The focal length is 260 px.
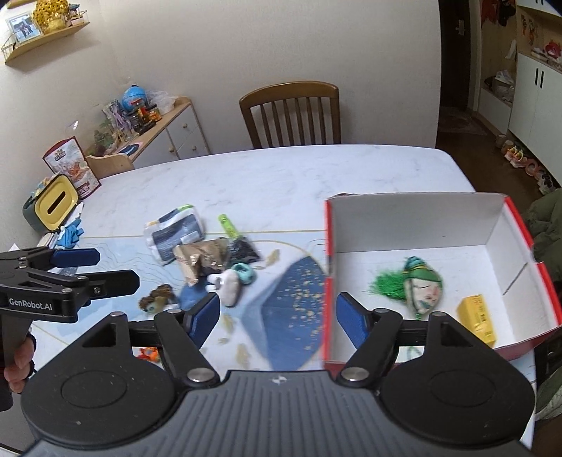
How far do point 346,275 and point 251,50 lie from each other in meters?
1.134

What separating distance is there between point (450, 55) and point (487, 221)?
286.2 cm

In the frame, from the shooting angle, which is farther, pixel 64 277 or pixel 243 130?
pixel 243 130

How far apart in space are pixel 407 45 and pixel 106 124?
142.6cm

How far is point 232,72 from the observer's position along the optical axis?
1.090 m

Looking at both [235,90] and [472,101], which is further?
[472,101]

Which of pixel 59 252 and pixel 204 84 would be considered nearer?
pixel 59 252

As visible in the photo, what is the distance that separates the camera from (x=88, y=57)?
0.798 metres

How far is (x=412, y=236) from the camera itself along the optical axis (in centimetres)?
36.0

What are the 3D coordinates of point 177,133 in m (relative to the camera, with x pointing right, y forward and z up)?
(-0.477, 1.105, 0.475)

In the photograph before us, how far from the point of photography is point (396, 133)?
122.4 centimetres

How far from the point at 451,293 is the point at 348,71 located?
1112 mm

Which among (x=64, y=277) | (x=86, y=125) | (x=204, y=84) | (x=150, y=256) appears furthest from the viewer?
(x=204, y=84)

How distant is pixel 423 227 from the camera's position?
34.3cm

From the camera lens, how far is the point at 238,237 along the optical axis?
0.444 meters

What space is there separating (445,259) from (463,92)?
3.038 m

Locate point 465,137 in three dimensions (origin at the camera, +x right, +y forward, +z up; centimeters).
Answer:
(176.4, 190.2, 91.7)

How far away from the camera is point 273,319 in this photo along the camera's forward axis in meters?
0.350

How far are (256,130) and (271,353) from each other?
1.093 meters

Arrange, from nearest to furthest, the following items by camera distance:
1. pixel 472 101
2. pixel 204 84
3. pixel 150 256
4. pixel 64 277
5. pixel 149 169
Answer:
pixel 64 277 → pixel 150 256 → pixel 149 169 → pixel 204 84 → pixel 472 101

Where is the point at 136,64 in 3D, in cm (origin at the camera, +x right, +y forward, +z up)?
(-76.2, 103.7, 91.4)

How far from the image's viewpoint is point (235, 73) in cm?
109.1

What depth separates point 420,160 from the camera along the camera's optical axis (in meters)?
0.533
